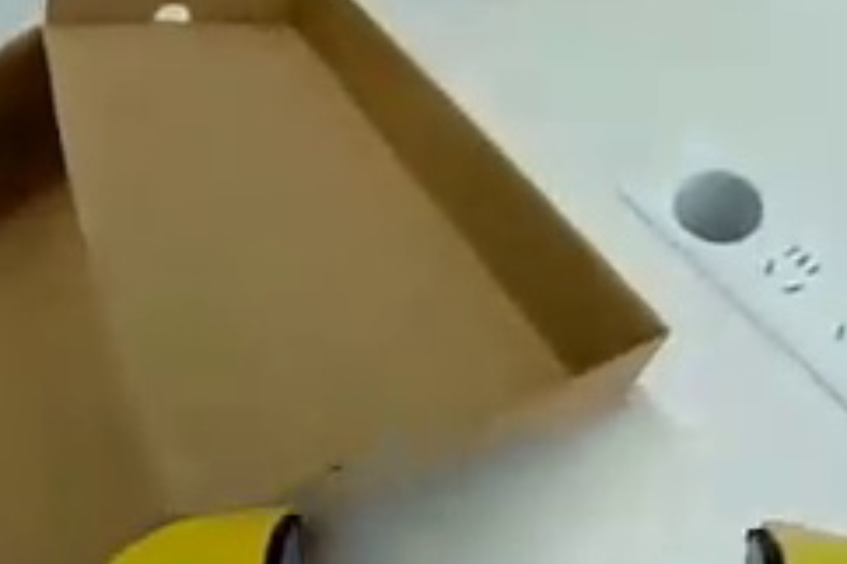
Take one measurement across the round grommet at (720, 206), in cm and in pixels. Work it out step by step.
Real size ≈ 4.1 cm
Opposite edges: (673, 206), (761, 206)
Size in the image = 761 − 673 = 88 px
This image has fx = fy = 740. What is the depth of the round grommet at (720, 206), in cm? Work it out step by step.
Distance = focal length × real size ÷ size in the image = 740 × 4.1 ÷ 88 = 34.5 cm
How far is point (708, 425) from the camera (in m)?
0.258
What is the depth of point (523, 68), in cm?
40.0
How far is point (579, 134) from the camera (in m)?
0.362
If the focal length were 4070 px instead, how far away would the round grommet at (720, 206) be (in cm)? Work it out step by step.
Distance = focal length × real size ÷ size in the image = 4070 × 4.1 ÷ 88 = 189.6 cm
